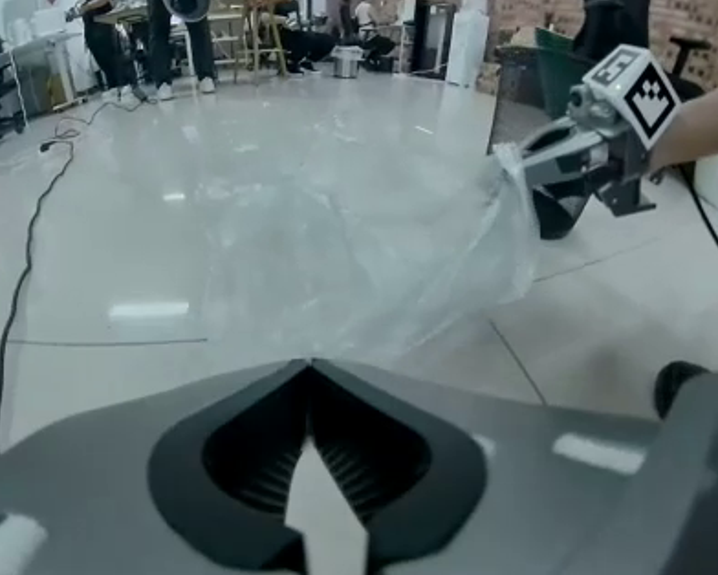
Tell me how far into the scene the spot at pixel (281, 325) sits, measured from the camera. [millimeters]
Roughly 270 millimeters.
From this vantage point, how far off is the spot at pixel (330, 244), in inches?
Around 14.4 inches.
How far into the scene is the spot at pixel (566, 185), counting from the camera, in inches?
11.0 inches from the camera.
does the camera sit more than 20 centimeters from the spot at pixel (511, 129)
yes
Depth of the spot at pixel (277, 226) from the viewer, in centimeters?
Approximately 38.2 centimeters.
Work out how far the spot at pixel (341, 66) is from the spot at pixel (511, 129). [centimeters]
264.0 centimeters or so.
